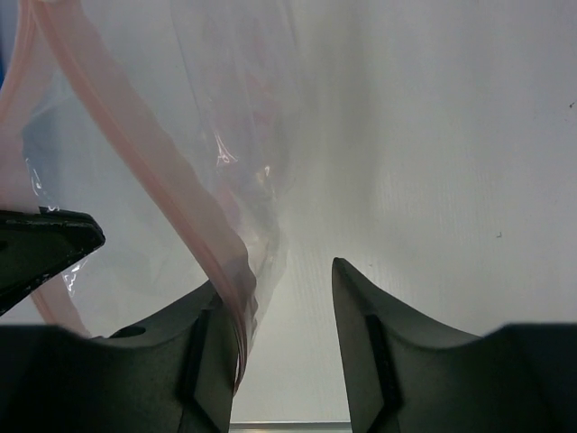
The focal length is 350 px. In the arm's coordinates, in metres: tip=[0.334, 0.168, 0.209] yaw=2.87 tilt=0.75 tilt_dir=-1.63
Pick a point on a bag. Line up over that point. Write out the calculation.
Bag: pixel (187, 83)
Where the gripper would land: (330, 212)
Gap right in the image ≈ -0.139 m
Gap up in the image ≈ 0.125 m
Image right, in the arm's axes = (cos(yaw), sin(yaw)) = (cos(2.87), sin(2.87)) = (-0.963, 0.268)
Image up, in the arm's axes = (-sin(yaw), cos(yaw)) = (-0.268, -0.963)
Move = gap right × image right + gap up × image up = -0.139 × (-0.963, 0.268) + 0.125 × (-0.268, -0.963) = (0.100, -0.158) m
Goal = tip + move = (0.334, 0.168) + (0.100, -0.158) = (0.434, 0.010) m
Length of the move = √(0.100² + (-0.158)²) = 0.187 m
Lined up already (within 0.02 m)? 0.187 ≥ 0.02, so no
